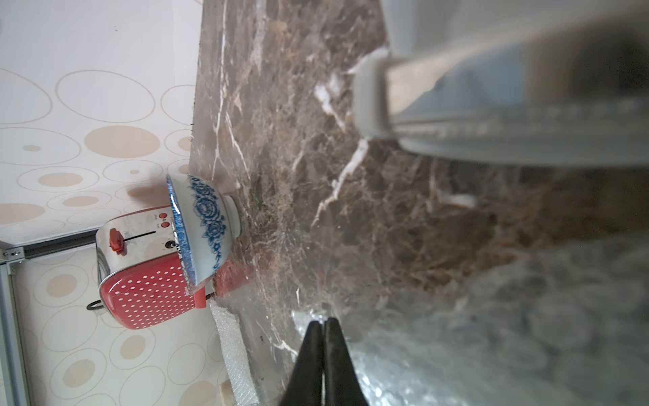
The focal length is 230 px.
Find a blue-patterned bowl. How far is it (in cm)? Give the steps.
Position in the image: (206, 216)
Opposite edges: (200, 178), (213, 273)
Size in pixels = √((213 - 200)² + (273 - 178)²) = 96 px
True size ≈ 9.2 cm
Depth = focal length × true size / size in pixels = 230 × 9.2 / 96 = 22.0 cm
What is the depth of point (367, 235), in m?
0.104
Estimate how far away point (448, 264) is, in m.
0.076
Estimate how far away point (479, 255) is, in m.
0.068
